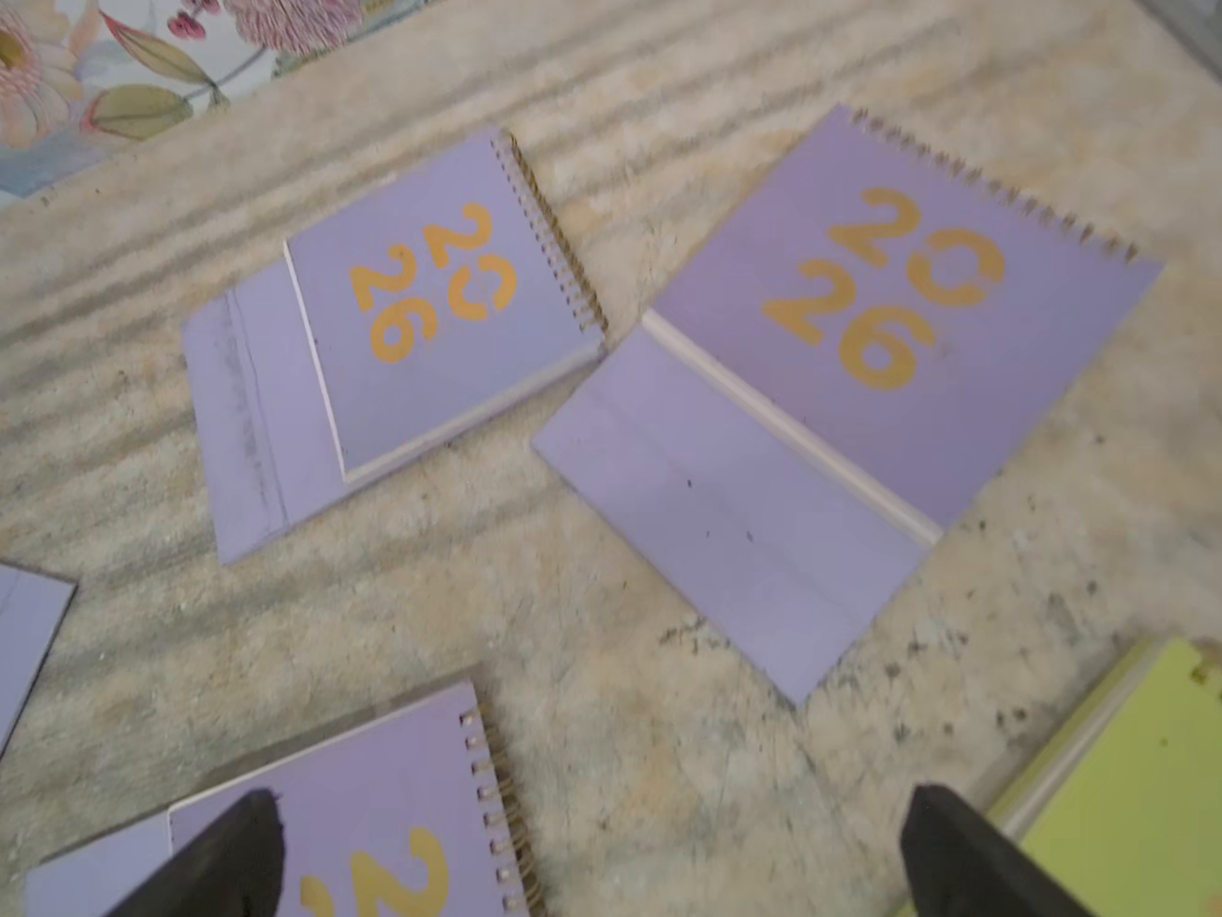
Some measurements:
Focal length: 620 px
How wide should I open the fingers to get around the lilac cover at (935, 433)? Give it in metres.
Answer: Approx. 0.151 m
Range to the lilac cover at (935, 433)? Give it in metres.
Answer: Approx. 0.239 m
